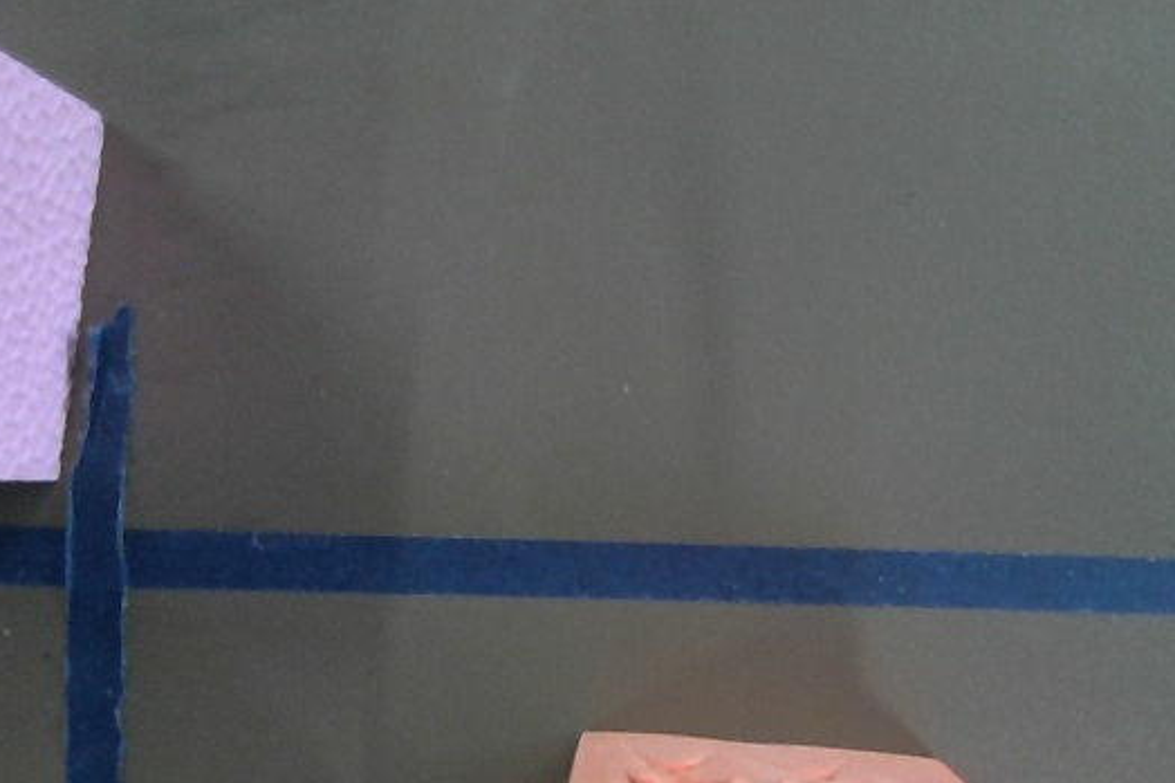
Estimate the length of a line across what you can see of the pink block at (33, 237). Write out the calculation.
Real size ≈ 6.0 cm
Opposite edges: (33, 75), (33, 478)
Apparent size = 478 − 75 = 403 px
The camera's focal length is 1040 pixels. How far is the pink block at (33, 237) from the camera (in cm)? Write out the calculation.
Distance = focal length × real size / apparent size = 1040 × 6.0 / 403 = 15.5 cm
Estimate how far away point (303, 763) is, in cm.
17.4
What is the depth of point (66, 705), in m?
0.171
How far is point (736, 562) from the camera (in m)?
0.177
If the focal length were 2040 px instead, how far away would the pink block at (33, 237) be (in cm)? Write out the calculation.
Distance = focal length × real size / apparent size = 2040 × 6.0 / 403 = 30.4 cm
